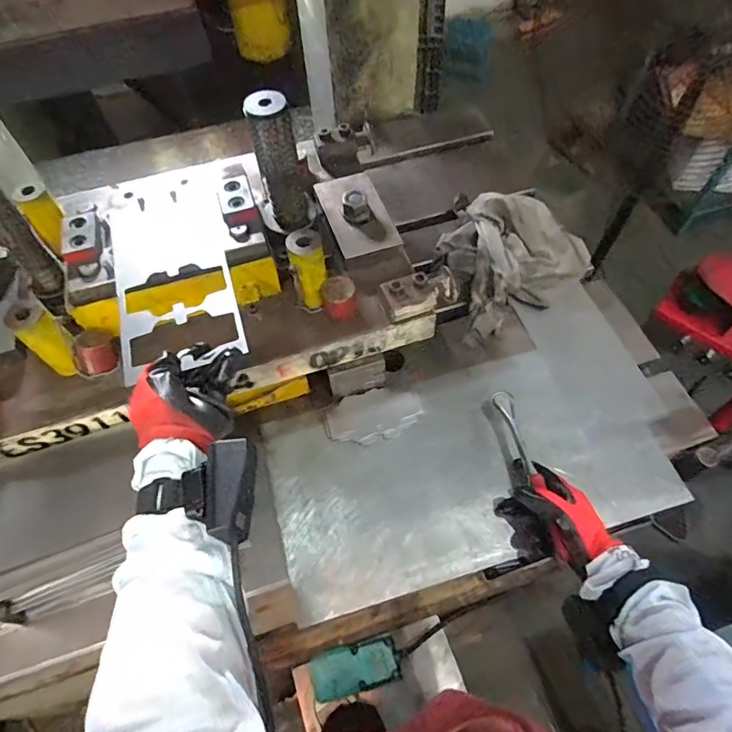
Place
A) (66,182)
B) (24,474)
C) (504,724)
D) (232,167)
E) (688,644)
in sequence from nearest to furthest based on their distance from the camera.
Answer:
(688,644) < (504,724) < (24,474) < (232,167) < (66,182)

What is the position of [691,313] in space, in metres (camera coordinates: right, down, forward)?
(0.688, -0.111, 1.052)

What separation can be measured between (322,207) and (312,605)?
51.1 cm

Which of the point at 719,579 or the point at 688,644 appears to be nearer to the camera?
the point at 688,644

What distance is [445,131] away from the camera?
1038 mm

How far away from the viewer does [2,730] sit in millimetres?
1321

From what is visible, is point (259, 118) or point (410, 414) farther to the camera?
point (410, 414)

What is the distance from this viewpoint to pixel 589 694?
127.3 centimetres

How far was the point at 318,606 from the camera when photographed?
0.56m

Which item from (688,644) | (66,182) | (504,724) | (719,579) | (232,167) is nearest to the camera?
(688,644)

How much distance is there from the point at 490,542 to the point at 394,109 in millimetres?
870

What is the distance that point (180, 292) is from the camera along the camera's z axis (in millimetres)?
598

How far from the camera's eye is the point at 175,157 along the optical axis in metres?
1.34

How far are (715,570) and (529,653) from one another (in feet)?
2.40

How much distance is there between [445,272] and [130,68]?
4.334ft

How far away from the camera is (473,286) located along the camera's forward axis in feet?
2.60

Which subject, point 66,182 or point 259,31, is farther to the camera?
point 66,182

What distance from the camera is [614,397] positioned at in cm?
69.4

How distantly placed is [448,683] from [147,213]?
4.160 ft

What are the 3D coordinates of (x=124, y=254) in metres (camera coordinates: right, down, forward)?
(-0.276, -0.127, 0.567)

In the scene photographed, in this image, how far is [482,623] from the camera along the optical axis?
1326 millimetres

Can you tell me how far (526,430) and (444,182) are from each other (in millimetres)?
508

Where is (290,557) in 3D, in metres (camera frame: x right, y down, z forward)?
(-0.090, 0.230, 0.595)
